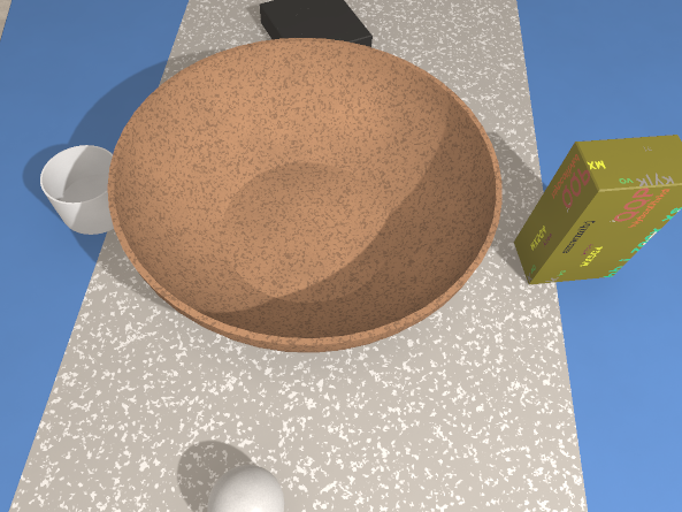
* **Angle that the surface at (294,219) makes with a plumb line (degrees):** 90°
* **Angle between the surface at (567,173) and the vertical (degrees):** 0°
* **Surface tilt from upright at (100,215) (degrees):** 0°
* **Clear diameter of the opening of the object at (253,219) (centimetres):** 23.0 cm
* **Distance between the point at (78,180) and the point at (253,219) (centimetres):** 13.5 cm
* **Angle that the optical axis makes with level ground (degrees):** 58°
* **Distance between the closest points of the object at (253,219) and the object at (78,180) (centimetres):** 2.2 cm
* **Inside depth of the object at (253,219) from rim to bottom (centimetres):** 6.7 cm
